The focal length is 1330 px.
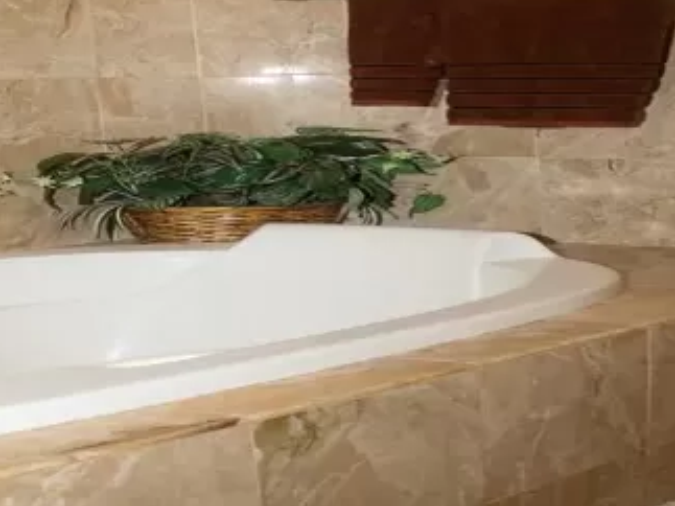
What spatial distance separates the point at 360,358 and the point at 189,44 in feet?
5.22

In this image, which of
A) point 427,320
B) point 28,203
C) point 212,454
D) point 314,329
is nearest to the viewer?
point 212,454

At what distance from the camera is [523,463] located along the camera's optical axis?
1.64 m

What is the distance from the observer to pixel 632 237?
2.68 m

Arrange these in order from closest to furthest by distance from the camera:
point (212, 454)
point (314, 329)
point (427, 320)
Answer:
point (212, 454)
point (427, 320)
point (314, 329)

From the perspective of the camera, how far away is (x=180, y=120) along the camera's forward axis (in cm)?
304

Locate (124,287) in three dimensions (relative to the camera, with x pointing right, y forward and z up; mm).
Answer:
(-402, 2504, -66)

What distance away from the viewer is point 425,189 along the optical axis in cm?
287

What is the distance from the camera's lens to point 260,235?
8.13 ft

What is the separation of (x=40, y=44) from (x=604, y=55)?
1.18 m

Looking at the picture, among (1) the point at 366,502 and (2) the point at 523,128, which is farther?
(2) the point at 523,128

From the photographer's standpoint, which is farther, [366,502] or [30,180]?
[30,180]

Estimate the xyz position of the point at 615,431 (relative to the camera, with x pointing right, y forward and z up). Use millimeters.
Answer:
(347, 1750, -224)

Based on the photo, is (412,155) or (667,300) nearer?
(667,300)

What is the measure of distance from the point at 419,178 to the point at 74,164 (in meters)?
0.73

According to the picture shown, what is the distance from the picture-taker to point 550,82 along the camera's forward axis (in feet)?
8.45

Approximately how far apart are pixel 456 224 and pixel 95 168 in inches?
30.0

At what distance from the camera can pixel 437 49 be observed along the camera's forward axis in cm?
268

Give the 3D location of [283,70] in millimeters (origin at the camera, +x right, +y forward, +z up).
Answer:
(-121, 2975, 409)

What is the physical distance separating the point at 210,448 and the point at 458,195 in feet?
5.10

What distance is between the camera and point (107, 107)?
2.99m

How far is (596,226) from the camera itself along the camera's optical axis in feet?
8.91

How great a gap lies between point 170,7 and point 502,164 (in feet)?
2.76
